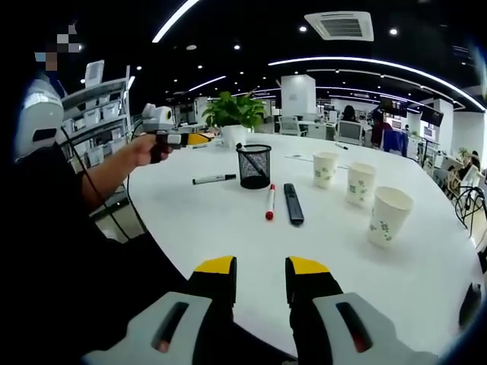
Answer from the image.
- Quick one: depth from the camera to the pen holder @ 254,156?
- 37.1cm
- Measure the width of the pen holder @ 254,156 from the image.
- 7.5cm
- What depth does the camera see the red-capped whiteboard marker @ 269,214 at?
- 28.7cm
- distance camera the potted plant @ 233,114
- 77.3cm
